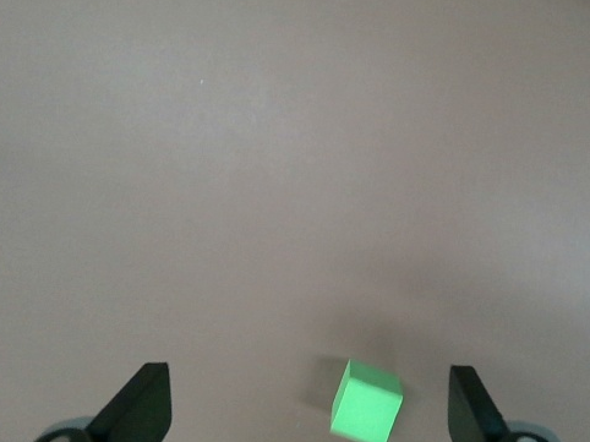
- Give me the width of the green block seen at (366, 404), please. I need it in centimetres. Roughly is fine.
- The green block seen at (366, 404) is approximately 7 cm in width.
